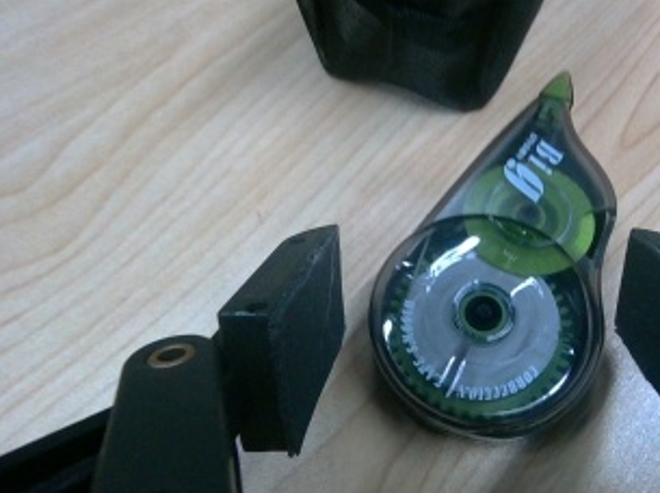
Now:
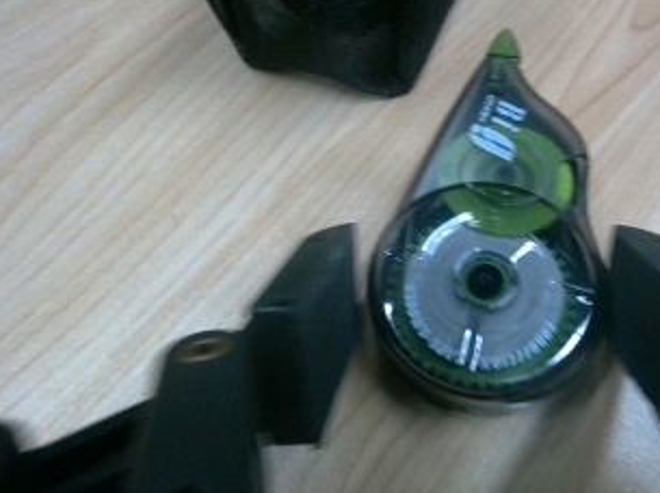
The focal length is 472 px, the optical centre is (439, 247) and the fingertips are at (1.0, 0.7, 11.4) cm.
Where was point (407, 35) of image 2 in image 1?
[492, 53]
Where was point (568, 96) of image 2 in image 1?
[634, 119]
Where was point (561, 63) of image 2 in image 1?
[626, 88]
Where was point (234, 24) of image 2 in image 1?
[320, 32]
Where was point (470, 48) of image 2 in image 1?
[538, 69]
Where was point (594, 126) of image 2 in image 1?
[659, 149]
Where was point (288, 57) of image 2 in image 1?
[366, 67]
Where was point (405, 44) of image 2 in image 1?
[488, 61]
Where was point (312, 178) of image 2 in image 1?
[390, 184]
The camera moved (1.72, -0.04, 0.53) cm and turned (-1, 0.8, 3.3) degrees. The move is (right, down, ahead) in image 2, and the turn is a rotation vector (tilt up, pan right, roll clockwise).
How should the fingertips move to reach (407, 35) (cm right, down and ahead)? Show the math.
Same point in image 1: (492, 53)
Lens distortion: small
Corrected for the turn = (492, 53) rotated by (1, -0.8, -3.3) degrees = (474, 41)
Disparity in x = 474 - 407 = 67 px
Pixels from centre = 474 - 439 = 35 px
Depth = (focal length * move right - pixels from centre * move ahead) / disparity = (472 * 1.72 - 35 * 0.53) / 67 = (811.84 - 18.55) / 67 = 793.29 / 67 = 11.8 cm
Right of the camera = (x - centre x) * depth / focal length = (407 - 439) * 11.8 / 472 = -0.8 cm
Down from the camera = (y - centre y) * depth / focal length = (35 - 247) * 11.8 / 472 = -5.3 cm
Offset = (right, down, depth) - fingertips = (-0.8, -5.3, 11.8) - (1.0, 0.7, 11.4) = (-1.8, -6.0, 0.4) cm
Would closing now pinch that exact spot? no
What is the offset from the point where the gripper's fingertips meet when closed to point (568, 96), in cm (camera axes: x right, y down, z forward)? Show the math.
Same point in image 1: (634, 119)
Lens distortion: small
Corrected for the turn = (634, 119) rotated by (1, -0.8, -3.3) degrees = (619, 100)
Disparity in x = 619 - 568 = 51 px
Pixels from centre = 619 - 439 = 180 px
Depth = (focal length * move right - pixels from centre * move ahead) / disparity = (472 * 1.72 - 180 * 0.53) / 51 = (811.84 - 95.4) / 51 = 716.44 / 51 = 14.0 cm
Right of the camera = (x - centre x) * depth / focal length = (568 - 439) * 14.0 / 472 = 3.8 cm
Down from the camera = (y - centre y) * depth / focal length = (96 - 247) * 14.0 / 472 = -4.5 cm
Offset = (right, down, depth) - fingertips = (3.8, -4.5, 14.0) - (1.0, 0.7, 11.4) = (2.8, -5.2, 2.6) cm
Would closing now pinch that exact spot? no
